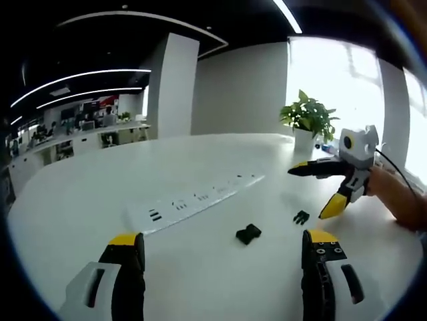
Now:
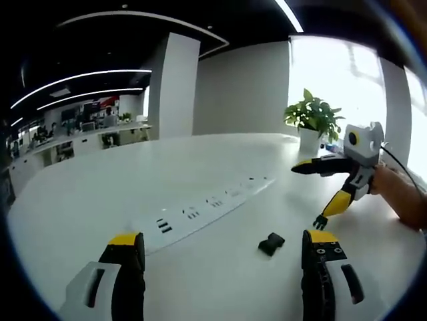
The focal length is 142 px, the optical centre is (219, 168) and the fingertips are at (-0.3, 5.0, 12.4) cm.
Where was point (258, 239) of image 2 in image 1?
[236, 230]
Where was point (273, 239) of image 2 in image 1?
[251, 229]
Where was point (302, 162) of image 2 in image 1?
[298, 165]
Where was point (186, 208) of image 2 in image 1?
[175, 201]
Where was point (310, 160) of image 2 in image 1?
[306, 162]
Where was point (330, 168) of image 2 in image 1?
[326, 171]
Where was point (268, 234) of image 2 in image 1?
[247, 225]
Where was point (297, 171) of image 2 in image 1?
[293, 173]
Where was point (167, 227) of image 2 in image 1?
[157, 216]
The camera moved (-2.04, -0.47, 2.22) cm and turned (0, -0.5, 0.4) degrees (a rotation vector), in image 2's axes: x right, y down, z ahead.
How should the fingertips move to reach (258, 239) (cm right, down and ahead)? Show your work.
Same point in image 1: (236, 230)
Lens distortion: too large to triangulate
Depth ≈ 14.9 cm
Right of the camera ≈ 4.6 cm
Down from the camera ≈ 8.5 cm
From the fingertips = (right, down, depth) − fingertips = (4.6, 8.5, 14.9) − (-0.3, 5.0, 12.4) = (4.9, 3.5, 2.5) cm
Between the fingers? no
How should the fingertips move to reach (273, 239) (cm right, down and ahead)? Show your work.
Same point in image 1: (251, 229)
Lens distortion: too large to triangulate
Depth ≈ 14.0 cm
Right of the camera ≈ 6.2 cm
Down from the camera ≈ 8.1 cm
From the fingertips = (right, down, depth) − fingertips = (6.2, 8.1, 14.0) − (-0.3, 5.0, 12.4) = (6.5, 3.1, 1.6) cm
Between the fingers? no
